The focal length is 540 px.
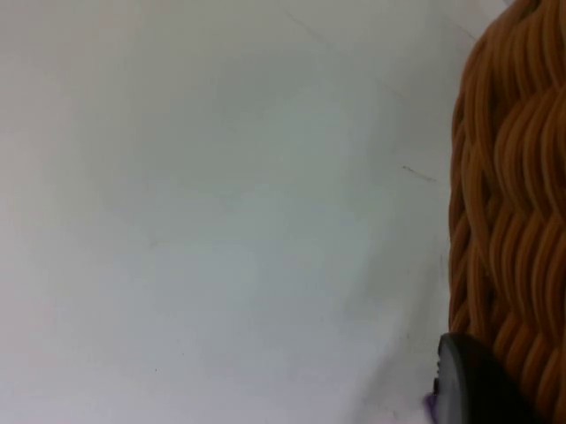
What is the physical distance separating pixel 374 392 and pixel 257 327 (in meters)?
0.11

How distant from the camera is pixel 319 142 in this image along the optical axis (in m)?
0.40

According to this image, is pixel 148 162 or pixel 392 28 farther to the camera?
pixel 392 28

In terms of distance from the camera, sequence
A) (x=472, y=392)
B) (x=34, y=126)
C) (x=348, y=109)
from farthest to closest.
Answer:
(x=348, y=109), (x=34, y=126), (x=472, y=392)

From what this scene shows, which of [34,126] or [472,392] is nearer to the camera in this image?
[472,392]

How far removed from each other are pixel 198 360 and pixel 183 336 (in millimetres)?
19

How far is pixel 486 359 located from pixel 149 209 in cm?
26.2

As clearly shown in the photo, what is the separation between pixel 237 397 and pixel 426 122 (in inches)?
10.34

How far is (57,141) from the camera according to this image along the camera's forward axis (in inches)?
12.10

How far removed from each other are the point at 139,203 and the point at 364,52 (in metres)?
0.21

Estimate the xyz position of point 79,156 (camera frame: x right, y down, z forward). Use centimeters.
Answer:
(-11.9, -3.7, 31.3)

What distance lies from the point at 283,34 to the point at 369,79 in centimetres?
7.9

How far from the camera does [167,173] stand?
0.34m

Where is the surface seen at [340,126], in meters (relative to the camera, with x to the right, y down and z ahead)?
(0.040, -0.071, 0.405)

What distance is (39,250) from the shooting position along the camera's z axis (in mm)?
300

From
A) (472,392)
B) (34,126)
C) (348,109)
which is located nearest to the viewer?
(472,392)

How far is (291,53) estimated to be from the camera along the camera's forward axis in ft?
1.27

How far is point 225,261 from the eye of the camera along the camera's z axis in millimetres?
355

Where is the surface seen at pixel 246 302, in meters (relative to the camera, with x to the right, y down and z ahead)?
(-0.027, 0.054, 0.361)

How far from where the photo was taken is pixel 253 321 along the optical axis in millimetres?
362

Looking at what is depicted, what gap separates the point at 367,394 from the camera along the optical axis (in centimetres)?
40.6

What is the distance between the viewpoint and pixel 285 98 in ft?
1.25
